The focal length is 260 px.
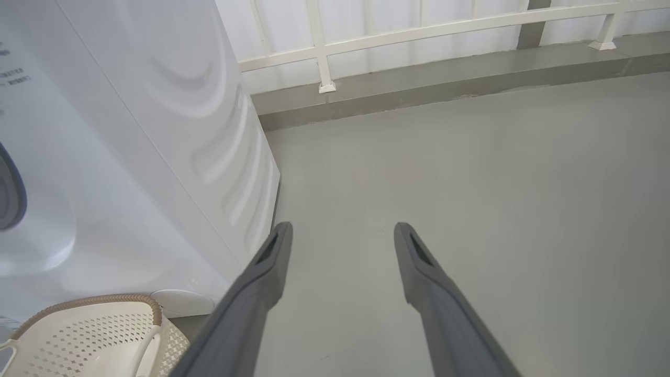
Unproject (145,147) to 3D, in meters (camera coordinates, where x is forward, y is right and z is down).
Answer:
(0.280, -0.208, -0.043)

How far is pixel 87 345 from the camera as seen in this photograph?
18.16 inches

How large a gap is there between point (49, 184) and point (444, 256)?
1.952 ft

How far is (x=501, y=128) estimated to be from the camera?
0.77 meters

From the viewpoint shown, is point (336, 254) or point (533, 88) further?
point (533, 88)

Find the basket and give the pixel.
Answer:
(89,325)

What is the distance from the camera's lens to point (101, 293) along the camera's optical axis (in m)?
0.41

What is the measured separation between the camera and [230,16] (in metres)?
0.91

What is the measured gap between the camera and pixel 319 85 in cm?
102.4

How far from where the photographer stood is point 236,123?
1.713 ft

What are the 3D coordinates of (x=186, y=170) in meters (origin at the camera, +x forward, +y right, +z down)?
(0.344, -0.199, -0.022)

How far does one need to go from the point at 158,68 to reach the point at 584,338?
27.43 inches

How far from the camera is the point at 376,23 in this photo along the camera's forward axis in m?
0.97

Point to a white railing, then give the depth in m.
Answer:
(419, 31), 0.926 m

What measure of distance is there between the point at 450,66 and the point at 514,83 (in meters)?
0.24

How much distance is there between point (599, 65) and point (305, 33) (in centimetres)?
104.9

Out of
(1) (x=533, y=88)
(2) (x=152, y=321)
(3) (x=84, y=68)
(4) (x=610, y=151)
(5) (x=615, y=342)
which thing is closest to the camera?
(3) (x=84, y=68)

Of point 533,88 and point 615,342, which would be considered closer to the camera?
point 615,342

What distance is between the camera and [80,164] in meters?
0.24
